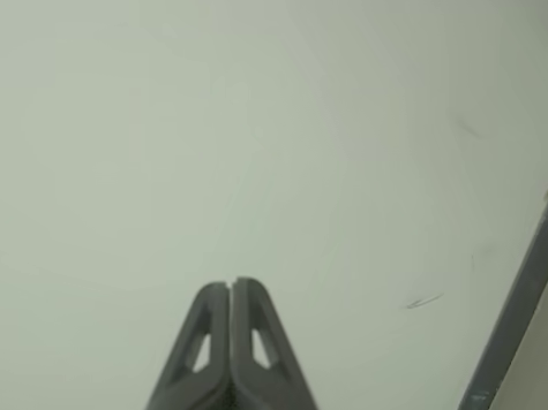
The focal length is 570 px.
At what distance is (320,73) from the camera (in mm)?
722

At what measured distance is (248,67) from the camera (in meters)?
0.709

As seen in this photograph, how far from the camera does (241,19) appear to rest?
68.8 cm

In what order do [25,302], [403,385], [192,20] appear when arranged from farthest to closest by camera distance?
[403,385]
[25,302]
[192,20]

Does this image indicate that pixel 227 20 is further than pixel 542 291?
No

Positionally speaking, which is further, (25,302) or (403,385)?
(403,385)

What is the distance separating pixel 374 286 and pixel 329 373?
169 millimetres

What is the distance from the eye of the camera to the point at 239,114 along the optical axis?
2.394ft

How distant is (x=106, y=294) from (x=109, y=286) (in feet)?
0.046

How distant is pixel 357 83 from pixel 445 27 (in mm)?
115

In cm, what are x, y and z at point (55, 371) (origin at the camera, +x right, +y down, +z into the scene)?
(-34.4, 26.3, 84.6)

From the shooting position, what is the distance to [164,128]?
2.377ft

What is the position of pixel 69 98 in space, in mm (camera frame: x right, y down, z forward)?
(-250, -130, 695)

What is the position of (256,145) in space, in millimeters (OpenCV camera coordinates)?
(-24, -74, 748)

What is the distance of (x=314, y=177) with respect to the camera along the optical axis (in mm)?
773

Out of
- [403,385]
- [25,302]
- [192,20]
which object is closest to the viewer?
[192,20]

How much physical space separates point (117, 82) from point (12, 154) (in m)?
0.167

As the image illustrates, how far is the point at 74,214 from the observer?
751 millimetres

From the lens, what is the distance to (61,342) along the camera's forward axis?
2.711ft

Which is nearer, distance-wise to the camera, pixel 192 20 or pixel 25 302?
pixel 192 20

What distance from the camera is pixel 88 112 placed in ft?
2.310

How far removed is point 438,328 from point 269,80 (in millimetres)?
459

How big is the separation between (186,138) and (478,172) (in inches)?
15.10
